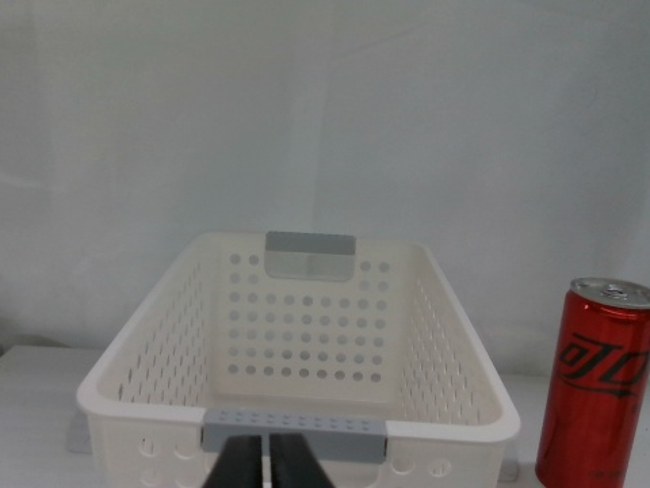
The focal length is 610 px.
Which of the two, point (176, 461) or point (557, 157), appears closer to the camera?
point (176, 461)

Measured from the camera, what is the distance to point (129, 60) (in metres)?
0.500

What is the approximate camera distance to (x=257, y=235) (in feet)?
1.604

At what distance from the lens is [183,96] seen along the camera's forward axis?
0.509 meters

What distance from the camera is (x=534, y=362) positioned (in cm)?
56.3

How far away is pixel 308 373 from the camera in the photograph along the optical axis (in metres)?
0.520

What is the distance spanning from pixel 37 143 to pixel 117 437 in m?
0.354

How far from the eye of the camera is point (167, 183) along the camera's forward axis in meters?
0.536

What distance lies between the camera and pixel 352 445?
0.263m

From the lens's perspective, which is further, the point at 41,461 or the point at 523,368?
the point at 523,368

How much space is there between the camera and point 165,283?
38.9cm

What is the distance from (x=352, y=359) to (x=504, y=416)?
24.9cm

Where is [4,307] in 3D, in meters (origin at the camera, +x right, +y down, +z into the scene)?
(-0.317, 0.062, 0.594)

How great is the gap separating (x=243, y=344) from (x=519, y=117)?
293 millimetres

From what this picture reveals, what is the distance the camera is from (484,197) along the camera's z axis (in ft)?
1.744

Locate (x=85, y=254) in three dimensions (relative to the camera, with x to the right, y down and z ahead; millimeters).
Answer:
(-224, 10, 566)

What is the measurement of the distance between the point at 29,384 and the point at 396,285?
1.072ft

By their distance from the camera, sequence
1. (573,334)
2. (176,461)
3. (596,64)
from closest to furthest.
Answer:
1. (176,461)
2. (573,334)
3. (596,64)

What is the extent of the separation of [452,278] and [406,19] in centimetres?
22.6

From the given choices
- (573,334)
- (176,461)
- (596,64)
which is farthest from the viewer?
(596,64)

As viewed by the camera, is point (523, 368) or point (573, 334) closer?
point (573, 334)

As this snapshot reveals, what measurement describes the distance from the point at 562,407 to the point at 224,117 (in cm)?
33.7

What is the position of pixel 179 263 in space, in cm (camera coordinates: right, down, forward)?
(-10.1, 1.4, 42.2)
